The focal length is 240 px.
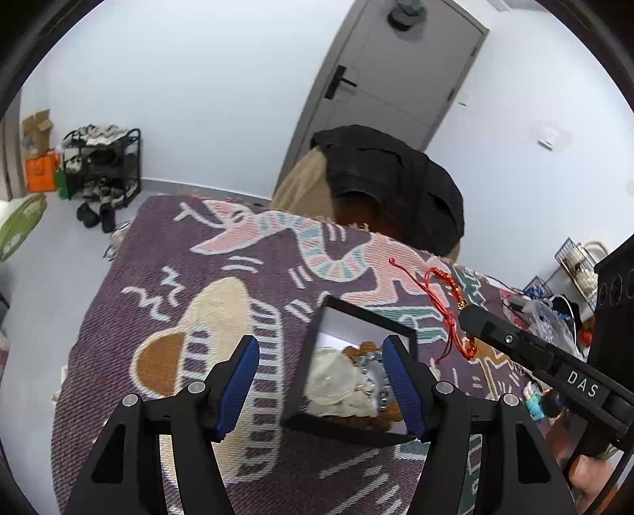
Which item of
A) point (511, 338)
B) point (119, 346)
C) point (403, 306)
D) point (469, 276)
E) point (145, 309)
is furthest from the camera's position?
point (469, 276)

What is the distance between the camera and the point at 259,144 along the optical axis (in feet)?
4.438

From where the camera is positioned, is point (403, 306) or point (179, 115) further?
point (179, 115)

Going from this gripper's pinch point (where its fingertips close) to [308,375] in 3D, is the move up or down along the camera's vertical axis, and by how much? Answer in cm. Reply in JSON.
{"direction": "down", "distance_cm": 4.5}

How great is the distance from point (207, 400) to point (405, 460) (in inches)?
8.87

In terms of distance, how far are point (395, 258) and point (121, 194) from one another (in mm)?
1669

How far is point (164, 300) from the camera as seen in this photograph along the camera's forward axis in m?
0.215

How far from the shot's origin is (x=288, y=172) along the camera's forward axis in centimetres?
152.4

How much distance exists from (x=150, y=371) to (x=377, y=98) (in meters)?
1.651

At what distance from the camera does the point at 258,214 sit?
1.116 feet

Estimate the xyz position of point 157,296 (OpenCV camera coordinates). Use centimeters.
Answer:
(-16.8, 2.2, 21.4)

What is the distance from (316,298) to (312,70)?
1.415 meters

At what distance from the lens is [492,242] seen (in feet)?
3.108

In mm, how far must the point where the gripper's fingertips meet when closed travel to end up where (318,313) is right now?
89

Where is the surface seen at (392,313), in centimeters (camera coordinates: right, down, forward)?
(10.3, 5.4, 33.1)

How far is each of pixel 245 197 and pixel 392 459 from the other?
1.710 metres

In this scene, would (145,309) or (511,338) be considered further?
(145,309)

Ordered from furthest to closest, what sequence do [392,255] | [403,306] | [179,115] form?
[179,115], [392,255], [403,306]

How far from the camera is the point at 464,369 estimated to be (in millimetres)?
304

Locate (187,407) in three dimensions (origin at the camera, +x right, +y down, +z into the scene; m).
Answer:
(-0.043, 0.044, 0.064)

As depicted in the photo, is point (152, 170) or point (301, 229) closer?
point (301, 229)

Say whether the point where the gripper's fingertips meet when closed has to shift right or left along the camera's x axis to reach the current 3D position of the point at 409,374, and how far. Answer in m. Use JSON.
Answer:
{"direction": "right", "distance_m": 0.034}

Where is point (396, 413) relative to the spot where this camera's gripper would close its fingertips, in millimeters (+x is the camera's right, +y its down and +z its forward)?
(64, 78, 38)

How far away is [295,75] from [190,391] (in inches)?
60.89

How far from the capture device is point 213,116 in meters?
1.148

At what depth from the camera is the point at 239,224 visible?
32.6cm

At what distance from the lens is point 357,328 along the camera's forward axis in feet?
0.809
